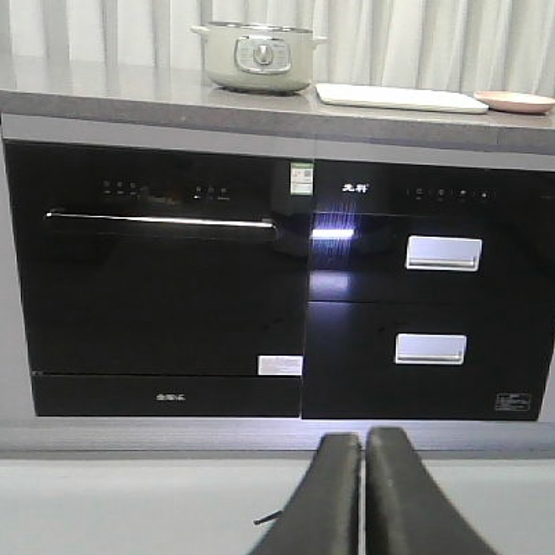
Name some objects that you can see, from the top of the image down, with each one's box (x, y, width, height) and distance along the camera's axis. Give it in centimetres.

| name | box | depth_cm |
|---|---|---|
| silver cooking pot | [191, 22, 136, 71] | 146.2 |
| white cutting board | [316, 83, 173, 30] | 153.7 |
| black built-in oven | [6, 143, 305, 274] | 144.5 |

